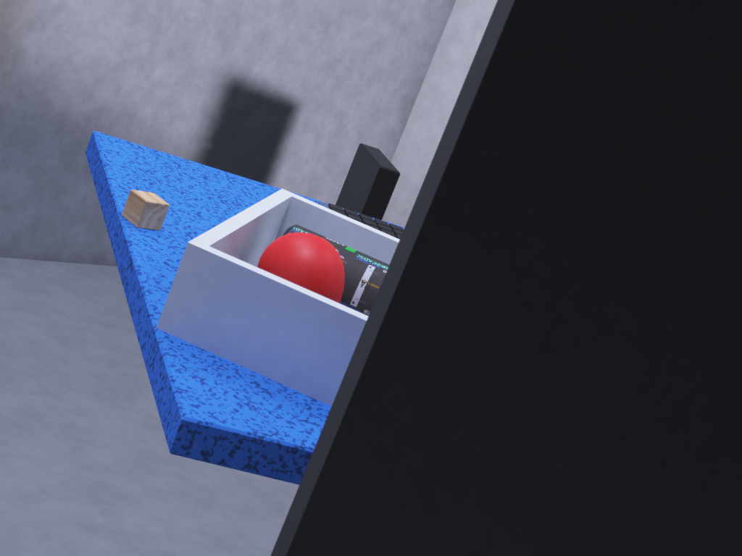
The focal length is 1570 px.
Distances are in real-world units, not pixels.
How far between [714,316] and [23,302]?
121.73 inches

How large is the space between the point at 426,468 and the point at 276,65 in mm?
3596

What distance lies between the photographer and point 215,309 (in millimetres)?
1223

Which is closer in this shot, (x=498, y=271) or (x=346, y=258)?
(x=498, y=271)

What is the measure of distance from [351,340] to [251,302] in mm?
83

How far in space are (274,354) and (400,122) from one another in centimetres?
360.5

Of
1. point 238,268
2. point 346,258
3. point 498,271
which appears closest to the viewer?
point 498,271

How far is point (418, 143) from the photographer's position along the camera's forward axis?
15.645ft

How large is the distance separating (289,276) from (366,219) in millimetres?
522

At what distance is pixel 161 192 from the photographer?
1.624m

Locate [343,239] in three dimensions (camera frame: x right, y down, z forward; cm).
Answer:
(-2.6, -3.6, 149.0)

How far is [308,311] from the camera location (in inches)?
47.60

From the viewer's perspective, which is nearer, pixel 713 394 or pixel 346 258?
pixel 713 394

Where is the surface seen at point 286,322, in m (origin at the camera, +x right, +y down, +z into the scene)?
(-0.065, 0.035, 1.214)

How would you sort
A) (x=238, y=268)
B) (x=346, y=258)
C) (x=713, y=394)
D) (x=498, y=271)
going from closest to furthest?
(x=498, y=271) < (x=713, y=394) < (x=238, y=268) < (x=346, y=258)

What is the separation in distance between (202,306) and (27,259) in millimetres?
2905

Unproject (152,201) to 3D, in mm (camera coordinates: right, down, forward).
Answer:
(-205, -72, 1468)

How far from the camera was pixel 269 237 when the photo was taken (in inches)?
57.88

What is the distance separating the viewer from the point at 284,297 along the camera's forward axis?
3.972 ft

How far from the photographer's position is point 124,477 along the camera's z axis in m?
3.058

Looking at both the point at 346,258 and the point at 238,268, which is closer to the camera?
the point at 238,268

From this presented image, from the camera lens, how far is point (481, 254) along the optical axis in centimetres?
76.5

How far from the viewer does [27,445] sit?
3027mm
